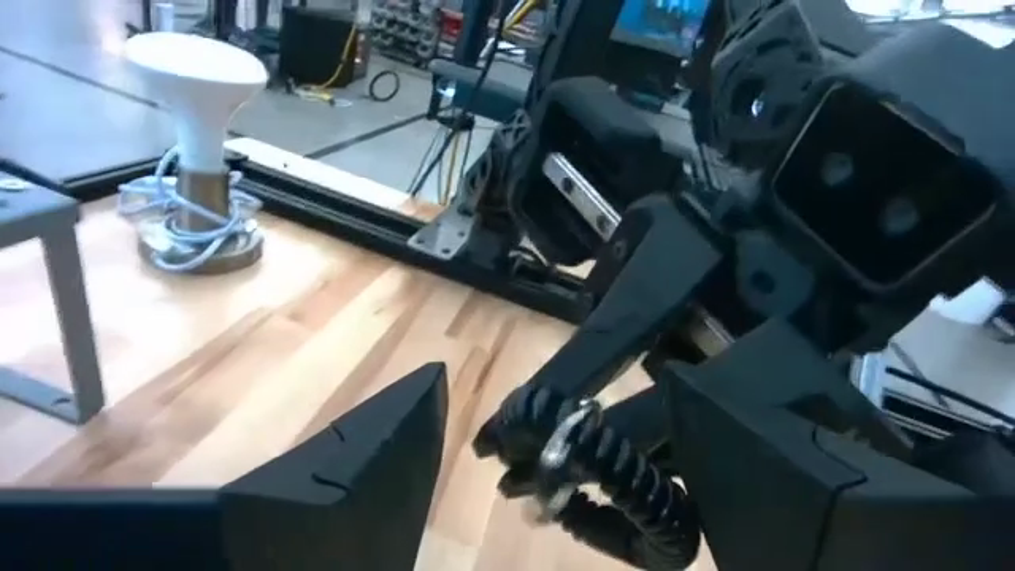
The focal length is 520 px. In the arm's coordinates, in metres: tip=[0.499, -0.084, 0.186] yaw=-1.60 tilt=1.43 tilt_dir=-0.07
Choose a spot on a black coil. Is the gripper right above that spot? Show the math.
Black coil: at (527, 413)
Going straight down, the gripper lands at: (549, 402)
Error right in the picture ≈ -0.005 m
Error up in the picture ≈ -0.002 m
Picture right, in the arm's axes = (cos(yaw), sin(yaw)) = (cos(-1.60), sin(-1.60)) = (-0.029, -1.000)
Picture up, in the arm's axes = (-sin(yaw), cos(yaw)) = (1.000, -0.029)
Move = error right · picture right + error up · picture up = -0.005 · (-0.029, -1.000) + (-0.002) · (1.000, -0.029) = (-0.002, 0.005) m
Goal = tip + move = (0.499, -0.084) + (-0.002, 0.005) = (0.497, -0.079) m
Length of the move = √((-0.002)² + 0.005²) = 0.005 m
Lined up (within 0.02 m)? 0.005 < 0.02, so yes
